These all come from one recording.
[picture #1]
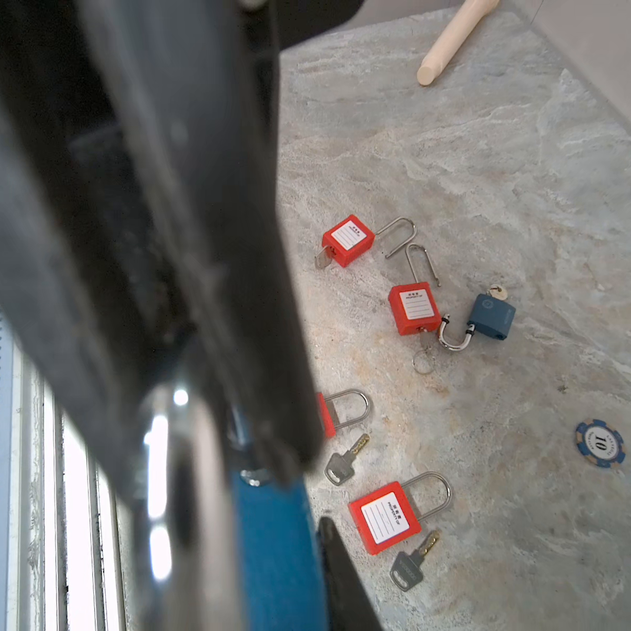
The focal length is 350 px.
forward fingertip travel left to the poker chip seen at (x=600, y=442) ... 183 mm
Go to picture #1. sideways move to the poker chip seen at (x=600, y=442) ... 302 mm to the right
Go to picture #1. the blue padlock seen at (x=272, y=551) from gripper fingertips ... 40 mm
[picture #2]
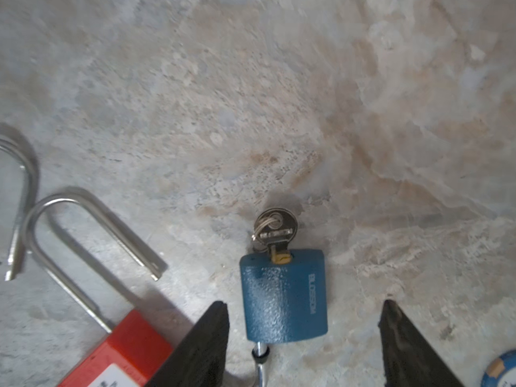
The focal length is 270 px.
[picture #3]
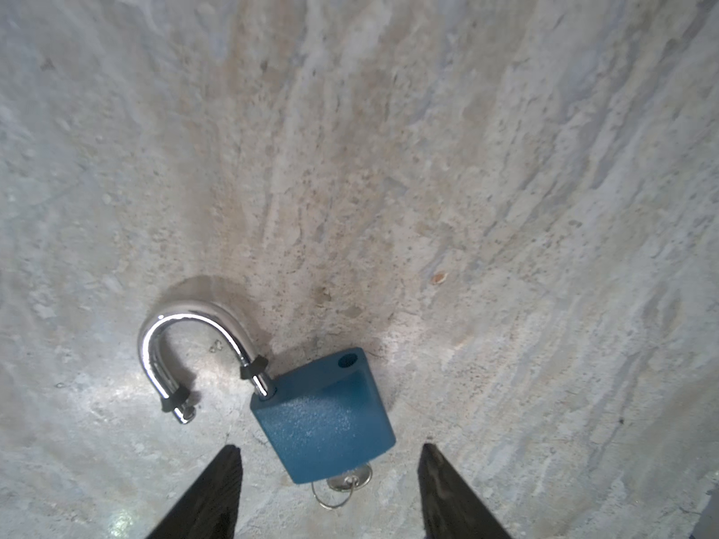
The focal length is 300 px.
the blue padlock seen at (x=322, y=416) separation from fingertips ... 16 mm
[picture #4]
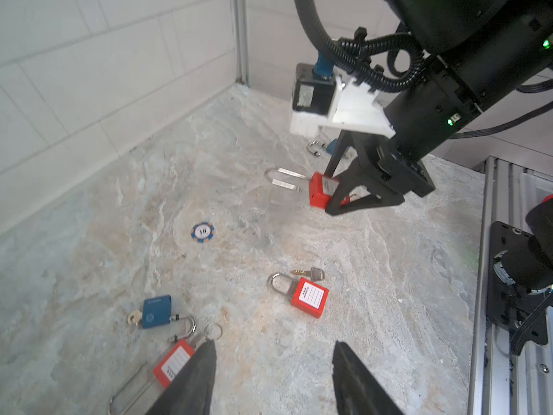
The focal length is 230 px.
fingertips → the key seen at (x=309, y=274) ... 293 mm
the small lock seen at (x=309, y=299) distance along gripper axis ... 189 mm
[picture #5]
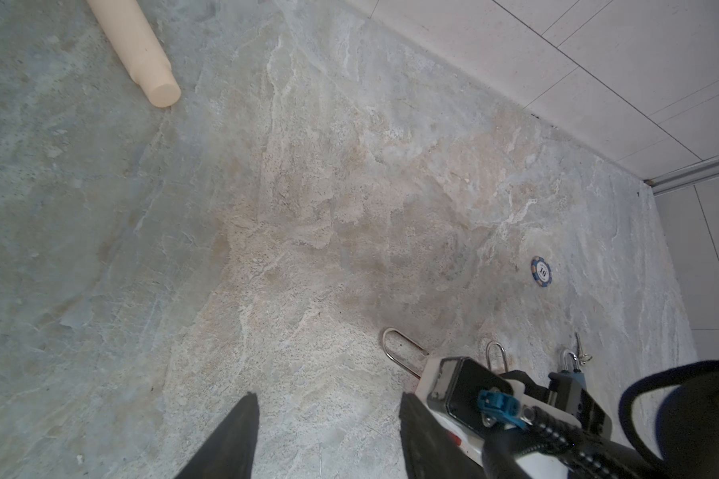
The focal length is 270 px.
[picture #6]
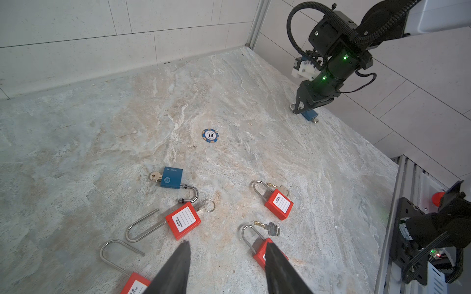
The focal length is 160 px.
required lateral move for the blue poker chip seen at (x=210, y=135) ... left
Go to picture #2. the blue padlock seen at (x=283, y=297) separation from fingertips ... 22 mm
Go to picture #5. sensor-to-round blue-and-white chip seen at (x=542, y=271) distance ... 380 mm
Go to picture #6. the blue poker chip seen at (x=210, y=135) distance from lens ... 400 mm
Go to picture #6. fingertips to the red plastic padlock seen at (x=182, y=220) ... 191 mm
